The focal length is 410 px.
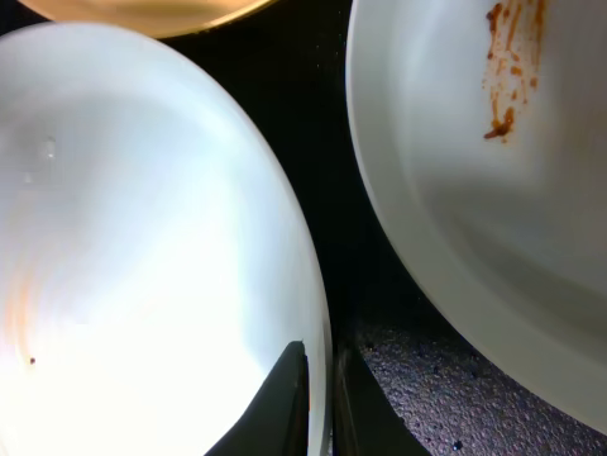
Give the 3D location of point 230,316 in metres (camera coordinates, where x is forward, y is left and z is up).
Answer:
(0.130, 0.023, -0.028)

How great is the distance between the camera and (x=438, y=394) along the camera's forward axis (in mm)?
120

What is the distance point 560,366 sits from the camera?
10.0cm

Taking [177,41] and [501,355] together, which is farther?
[177,41]

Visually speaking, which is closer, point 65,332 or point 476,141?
point 476,141

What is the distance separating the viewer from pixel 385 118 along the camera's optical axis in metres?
0.12

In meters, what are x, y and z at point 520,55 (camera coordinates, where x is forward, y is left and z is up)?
(0.114, -0.062, 0.049)

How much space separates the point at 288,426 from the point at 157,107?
0.349 ft

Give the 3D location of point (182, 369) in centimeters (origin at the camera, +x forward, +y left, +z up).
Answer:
(13.6, 4.0, -4.6)

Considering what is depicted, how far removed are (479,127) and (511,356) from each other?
63mm

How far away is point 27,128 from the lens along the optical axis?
0.14 meters

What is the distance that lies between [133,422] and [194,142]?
0.316 feet

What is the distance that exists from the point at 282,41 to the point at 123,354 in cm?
11.9

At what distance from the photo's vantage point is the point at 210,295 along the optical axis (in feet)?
0.44

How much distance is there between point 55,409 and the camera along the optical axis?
5.88 inches

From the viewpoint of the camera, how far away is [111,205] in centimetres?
14.4

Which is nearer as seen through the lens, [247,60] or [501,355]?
[501,355]

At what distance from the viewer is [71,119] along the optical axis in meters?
0.14

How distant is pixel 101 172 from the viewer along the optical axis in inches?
5.65

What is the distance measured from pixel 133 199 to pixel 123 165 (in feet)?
0.04
